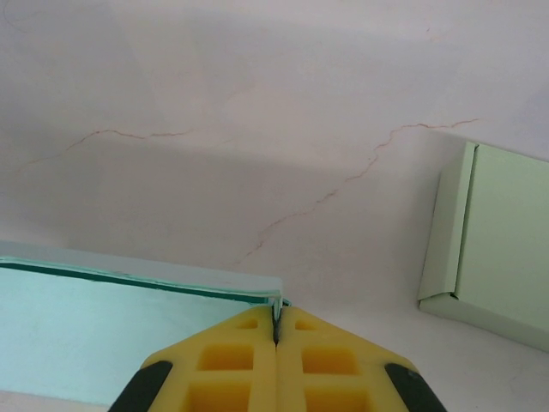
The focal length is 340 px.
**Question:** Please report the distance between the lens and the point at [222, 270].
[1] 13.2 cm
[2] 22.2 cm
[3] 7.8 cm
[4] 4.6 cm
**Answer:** 2

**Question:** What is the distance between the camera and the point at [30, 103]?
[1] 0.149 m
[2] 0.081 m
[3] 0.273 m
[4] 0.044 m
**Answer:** 3

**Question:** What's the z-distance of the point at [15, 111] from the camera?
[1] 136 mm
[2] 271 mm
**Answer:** 2

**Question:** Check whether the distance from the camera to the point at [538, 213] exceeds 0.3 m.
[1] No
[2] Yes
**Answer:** 1

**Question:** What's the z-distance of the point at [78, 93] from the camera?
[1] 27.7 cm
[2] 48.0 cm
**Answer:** 1

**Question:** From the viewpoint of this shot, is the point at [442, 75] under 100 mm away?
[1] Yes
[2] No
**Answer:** 2

